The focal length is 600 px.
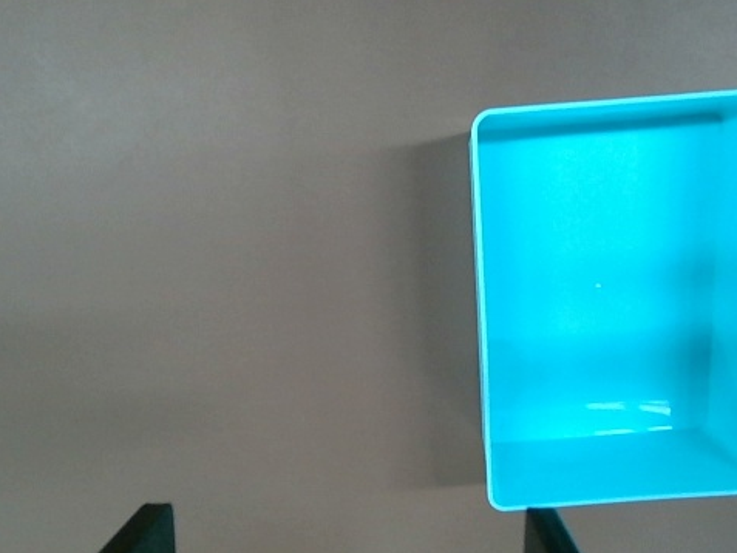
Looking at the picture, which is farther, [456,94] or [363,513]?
[363,513]

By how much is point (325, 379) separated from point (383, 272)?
0.116 metres

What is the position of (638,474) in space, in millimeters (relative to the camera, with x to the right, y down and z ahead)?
(233, 171, 496)

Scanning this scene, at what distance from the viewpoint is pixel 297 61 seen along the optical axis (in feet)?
1.689

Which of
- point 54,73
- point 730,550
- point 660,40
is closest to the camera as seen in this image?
point 660,40

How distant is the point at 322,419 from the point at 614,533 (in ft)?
1.028

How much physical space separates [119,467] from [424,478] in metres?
0.301

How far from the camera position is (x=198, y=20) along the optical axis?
51.4 cm

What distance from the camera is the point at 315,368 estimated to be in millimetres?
563

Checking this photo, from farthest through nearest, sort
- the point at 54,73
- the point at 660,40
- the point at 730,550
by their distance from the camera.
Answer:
the point at 730,550 → the point at 54,73 → the point at 660,40

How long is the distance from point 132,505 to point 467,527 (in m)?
0.338

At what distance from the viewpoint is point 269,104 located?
20.57 inches

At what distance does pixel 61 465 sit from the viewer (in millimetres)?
595

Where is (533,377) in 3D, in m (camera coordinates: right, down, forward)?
(0.156, 0.096, 0.555)

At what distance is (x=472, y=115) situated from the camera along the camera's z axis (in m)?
0.514

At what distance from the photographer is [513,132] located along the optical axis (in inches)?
20.10

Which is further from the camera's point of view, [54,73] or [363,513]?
[363,513]

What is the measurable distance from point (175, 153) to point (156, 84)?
0.059 m

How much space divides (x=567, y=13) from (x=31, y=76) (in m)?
0.458

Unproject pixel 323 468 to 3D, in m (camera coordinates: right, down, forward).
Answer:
(-0.044, 0.189, 0.581)

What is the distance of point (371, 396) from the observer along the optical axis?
0.565 metres

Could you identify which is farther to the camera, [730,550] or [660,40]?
[730,550]

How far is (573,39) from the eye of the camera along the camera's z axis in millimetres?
498
